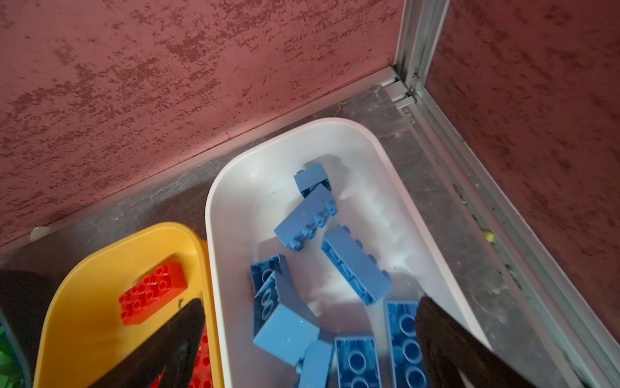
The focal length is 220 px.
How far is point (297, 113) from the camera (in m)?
0.313
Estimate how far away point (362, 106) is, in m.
0.274
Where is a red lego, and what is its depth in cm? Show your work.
Position in the image: (162, 285)
Edges: (141, 280), (162, 307)
Apparent span = √((162 − 141)² + (307 − 280)²) = 34 px
Physical span ≈ 3.4 cm
Depth = focal length × physical span ÷ apparent span = 220 × 3.4 ÷ 34 = 22.0 cm
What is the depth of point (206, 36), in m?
0.209
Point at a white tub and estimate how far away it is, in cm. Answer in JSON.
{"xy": [255, 196], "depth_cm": 24.5}
